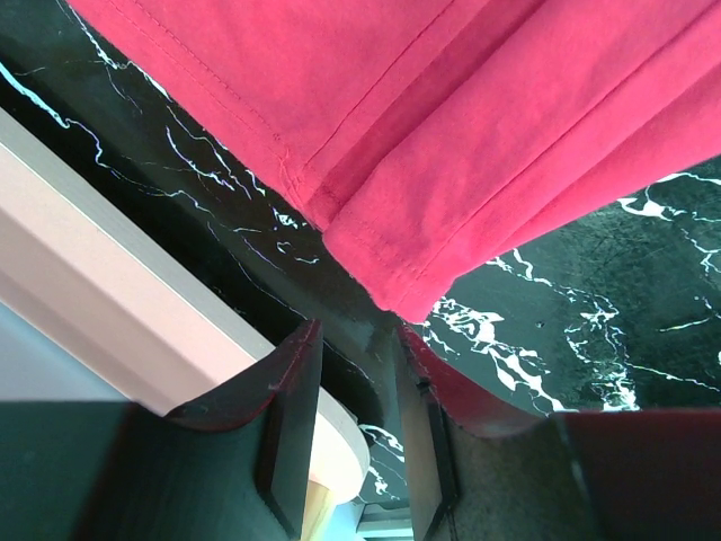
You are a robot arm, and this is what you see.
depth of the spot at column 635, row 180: 136 millimetres.
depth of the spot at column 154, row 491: 35 millimetres.
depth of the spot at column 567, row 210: 149 millimetres.
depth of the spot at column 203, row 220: 231 millimetres.
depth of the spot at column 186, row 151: 205 millimetres.
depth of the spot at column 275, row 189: 186 millimetres.
